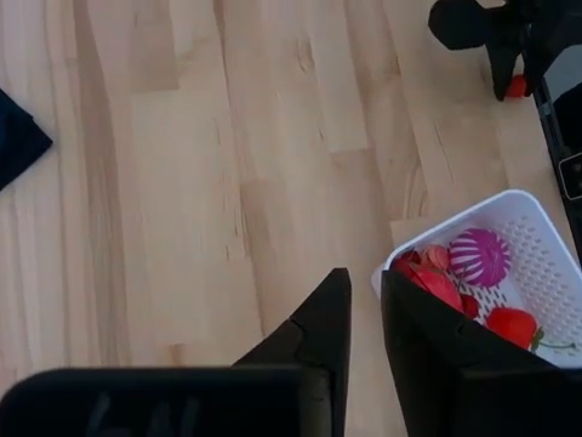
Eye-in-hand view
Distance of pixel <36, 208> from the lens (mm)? Approx. 378 millimetres.
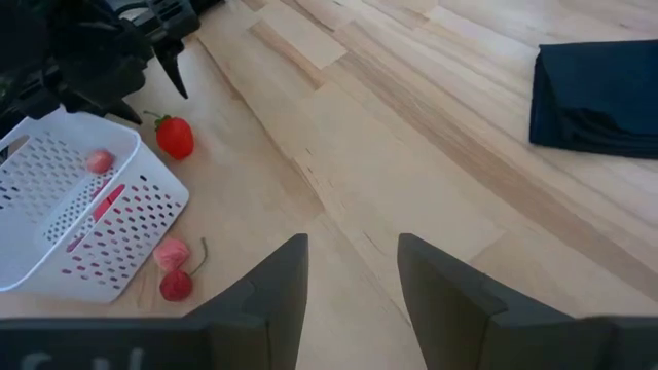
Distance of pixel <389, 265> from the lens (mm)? Approx. 250 millimetres.
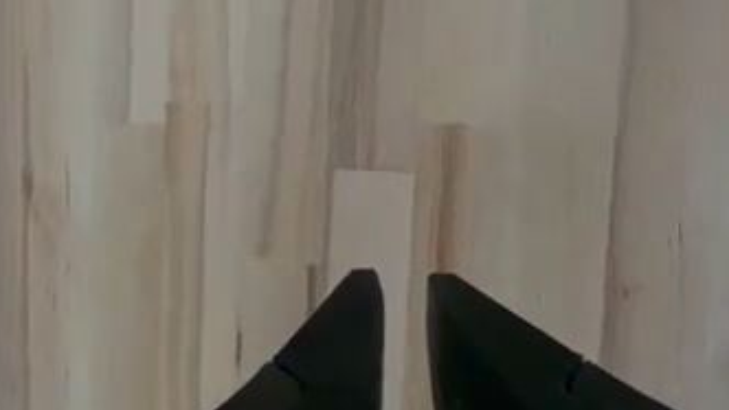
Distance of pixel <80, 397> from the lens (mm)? Approx. 409 millimetres.
